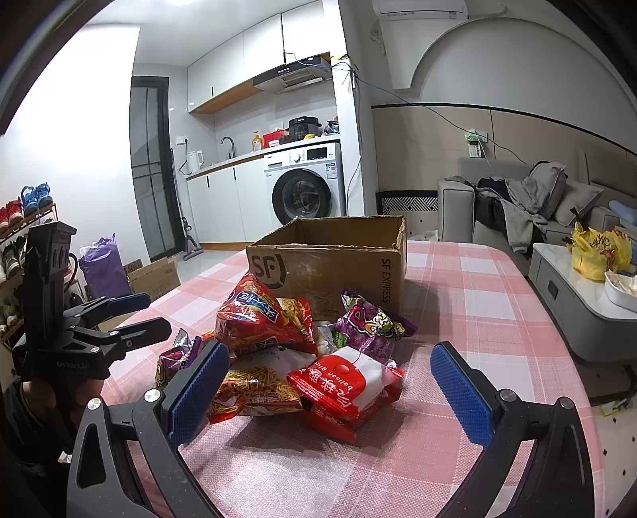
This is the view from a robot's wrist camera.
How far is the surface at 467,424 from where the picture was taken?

6.5 centimetres

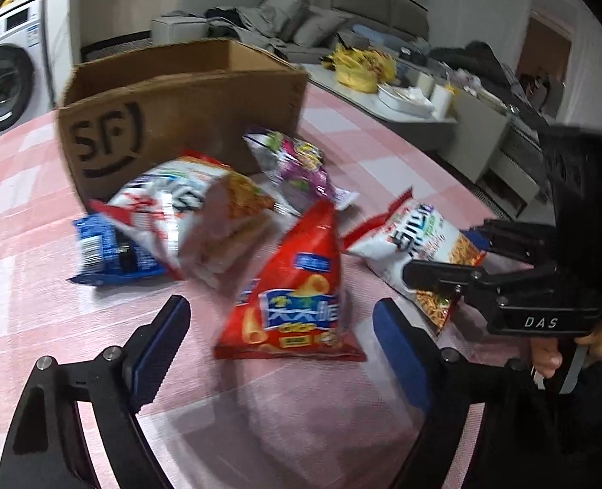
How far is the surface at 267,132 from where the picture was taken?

22.2 centimetres

